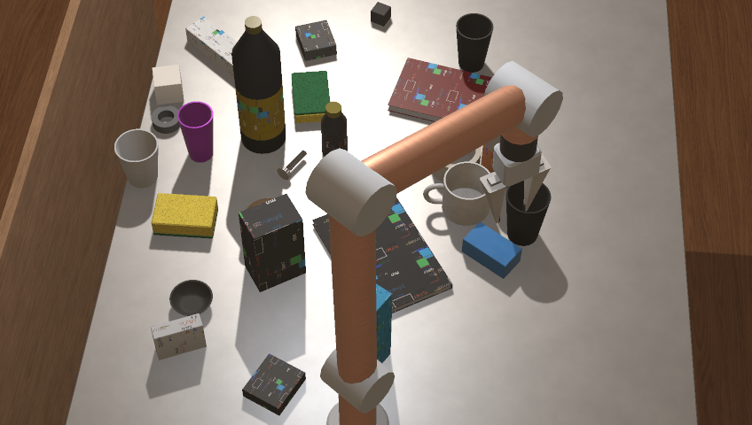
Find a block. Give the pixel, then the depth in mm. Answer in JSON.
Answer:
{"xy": [491, 250], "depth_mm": 2381}

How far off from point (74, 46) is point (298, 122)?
46.0 cm

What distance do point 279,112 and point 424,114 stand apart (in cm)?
29.8

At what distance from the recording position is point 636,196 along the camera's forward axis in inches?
98.80

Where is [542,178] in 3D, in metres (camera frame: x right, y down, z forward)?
(0.263, -0.054, 2.098)

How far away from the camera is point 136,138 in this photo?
2.49m

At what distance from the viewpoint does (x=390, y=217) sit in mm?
2457

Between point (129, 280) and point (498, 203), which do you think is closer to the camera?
point (498, 203)

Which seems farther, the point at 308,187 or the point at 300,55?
the point at 300,55

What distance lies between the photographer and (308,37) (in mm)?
2717

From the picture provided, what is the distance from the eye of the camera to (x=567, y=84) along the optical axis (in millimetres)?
2682

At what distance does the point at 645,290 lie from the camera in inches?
93.65

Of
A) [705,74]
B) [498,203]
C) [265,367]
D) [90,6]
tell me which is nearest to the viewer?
[498,203]

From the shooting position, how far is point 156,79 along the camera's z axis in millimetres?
2610

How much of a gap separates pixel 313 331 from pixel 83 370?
39.8 centimetres

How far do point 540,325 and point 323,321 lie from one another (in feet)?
1.25

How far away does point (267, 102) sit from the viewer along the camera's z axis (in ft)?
8.05

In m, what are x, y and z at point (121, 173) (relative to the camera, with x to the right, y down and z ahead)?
(-0.584, -0.090, 3.043)
